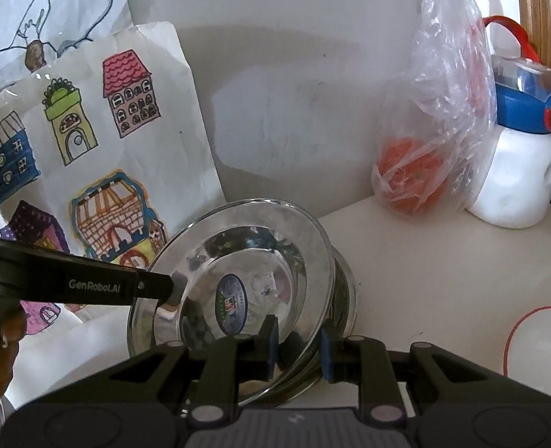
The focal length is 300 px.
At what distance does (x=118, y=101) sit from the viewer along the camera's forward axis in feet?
0.622

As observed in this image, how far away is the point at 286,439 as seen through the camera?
0.150 ft

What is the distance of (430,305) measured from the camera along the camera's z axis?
0.648 feet

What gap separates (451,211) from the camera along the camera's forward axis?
0.850 feet

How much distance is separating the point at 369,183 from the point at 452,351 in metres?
0.194

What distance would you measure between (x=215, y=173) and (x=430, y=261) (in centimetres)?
19.2

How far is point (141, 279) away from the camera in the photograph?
0.511 ft

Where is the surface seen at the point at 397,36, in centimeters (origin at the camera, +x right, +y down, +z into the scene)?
(11.3, -18.5, 23.8)

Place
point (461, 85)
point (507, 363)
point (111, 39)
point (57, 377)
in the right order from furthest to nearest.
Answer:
1. point (57, 377)
2. point (461, 85)
3. point (111, 39)
4. point (507, 363)

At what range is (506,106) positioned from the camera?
0.583ft

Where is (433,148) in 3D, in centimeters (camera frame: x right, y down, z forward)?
(12.8, -6.4, 22.1)

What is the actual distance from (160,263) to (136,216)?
0.173ft

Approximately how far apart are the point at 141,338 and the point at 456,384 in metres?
0.188

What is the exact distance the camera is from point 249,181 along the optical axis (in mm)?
267

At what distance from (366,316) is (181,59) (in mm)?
226

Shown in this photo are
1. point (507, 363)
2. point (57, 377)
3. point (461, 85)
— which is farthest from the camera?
point (57, 377)

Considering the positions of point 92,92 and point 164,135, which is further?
point 164,135

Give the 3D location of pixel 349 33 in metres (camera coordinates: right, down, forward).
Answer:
(0.061, -0.169, 0.225)

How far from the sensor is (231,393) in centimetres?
6.2

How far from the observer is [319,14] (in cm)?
20.8

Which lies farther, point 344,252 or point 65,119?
point 344,252

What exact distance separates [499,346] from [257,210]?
194 mm
